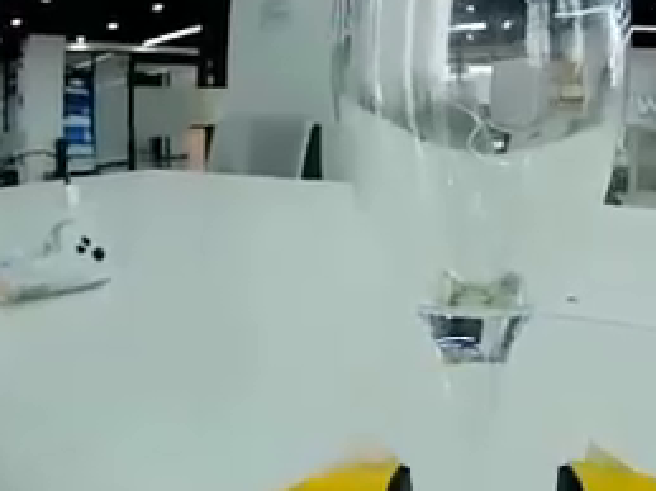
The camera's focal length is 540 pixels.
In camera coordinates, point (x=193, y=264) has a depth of 25.5 in.
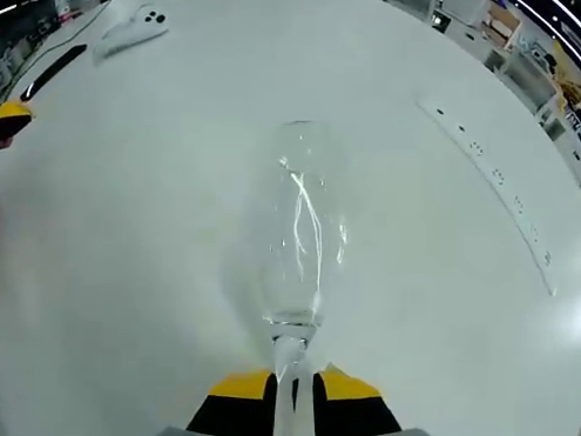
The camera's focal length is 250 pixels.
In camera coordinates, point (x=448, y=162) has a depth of 8.6 in.
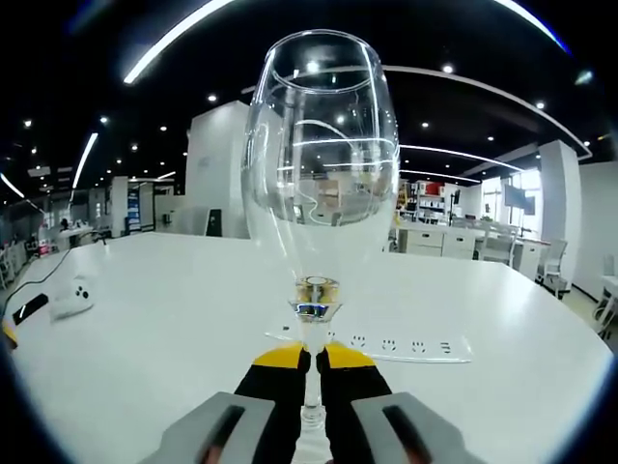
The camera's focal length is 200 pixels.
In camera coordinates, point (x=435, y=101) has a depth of 88.5 in.
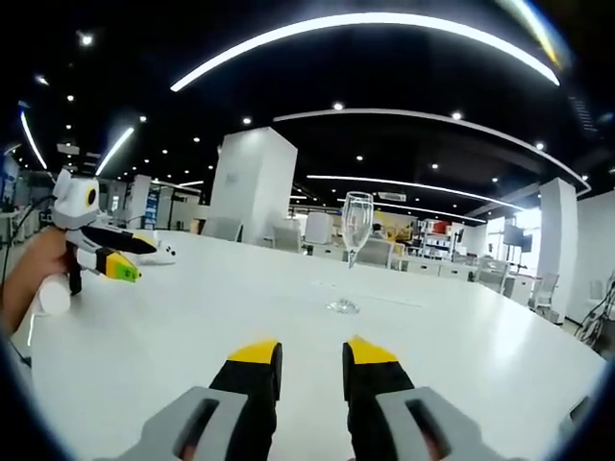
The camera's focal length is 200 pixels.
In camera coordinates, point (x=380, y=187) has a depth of 201.4 in.
